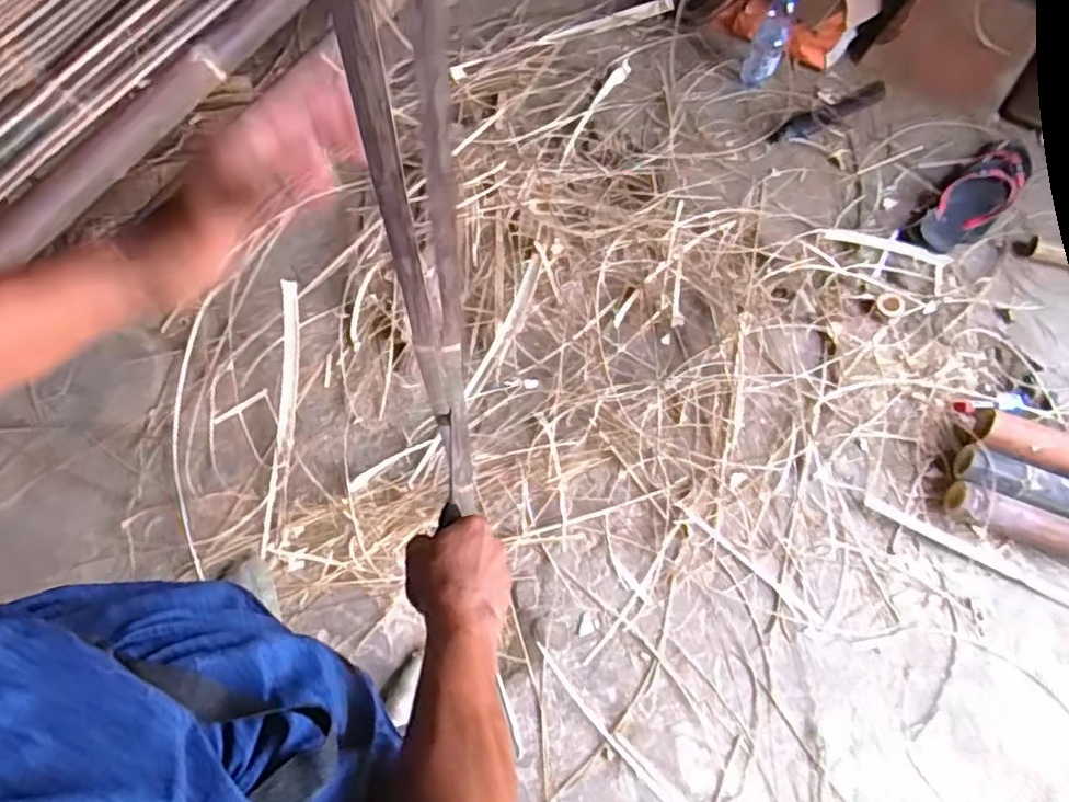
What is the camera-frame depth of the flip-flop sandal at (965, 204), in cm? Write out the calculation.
Edge pixels: (1021, 143), (922, 248)
Real size across the view ~ 29.6 cm
Apparent size = sqrt((1021 - 922)**2 + (248 - 143)**2) = 144 px
Focal length ~ 720 px
Distance from the camera = focal length * real size / apparent size = 720 * 29.6 / 144 = 148.0 cm
